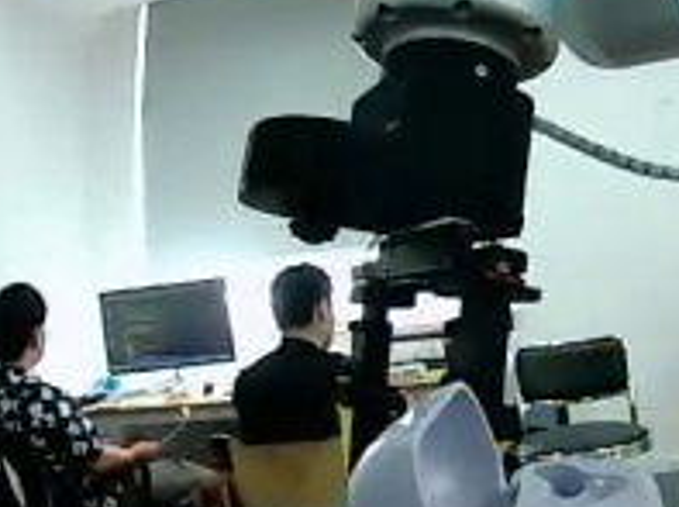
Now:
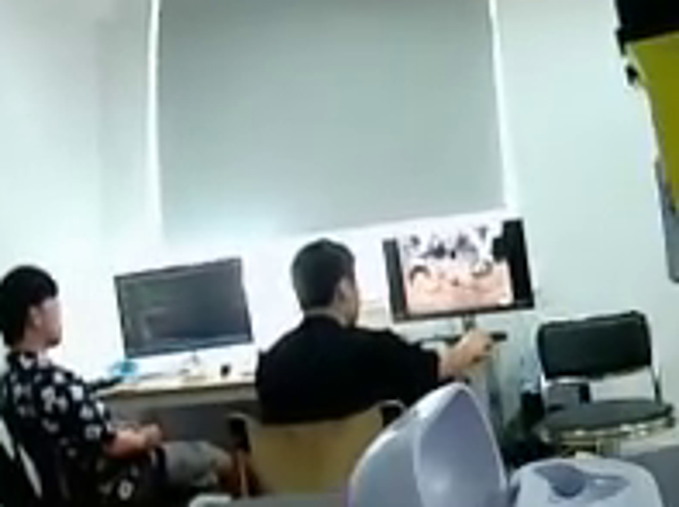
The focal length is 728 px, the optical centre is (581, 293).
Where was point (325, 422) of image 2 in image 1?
[304, 443]
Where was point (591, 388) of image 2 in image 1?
[569, 410]
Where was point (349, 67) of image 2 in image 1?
[333, 89]
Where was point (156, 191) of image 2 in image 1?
[141, 210]
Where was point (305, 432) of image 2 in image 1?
[285, 453]
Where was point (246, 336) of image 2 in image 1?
[228, 355]
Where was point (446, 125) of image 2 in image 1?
hidden
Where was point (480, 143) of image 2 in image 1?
hidden
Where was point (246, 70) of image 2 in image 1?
[231, 90]
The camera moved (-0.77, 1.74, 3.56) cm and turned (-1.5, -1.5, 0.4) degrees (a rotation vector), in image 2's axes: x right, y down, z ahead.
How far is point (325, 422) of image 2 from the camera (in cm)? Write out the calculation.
Match in image 1: (304, 443)
Lens distortion: too large to triangulate
Depth ≈ 156.0 cm
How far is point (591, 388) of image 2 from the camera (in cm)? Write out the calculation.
Match in image 1: (569, 410)
Lens distortion: small
Corrected for the turn = (569, 410) rotated by (1.5, 1.5, -0.4) degrees = (589, 391)
Parallax in y = 391 - 388 = 3 px, too small to triangulate
Depth ≈ 214.5 cm
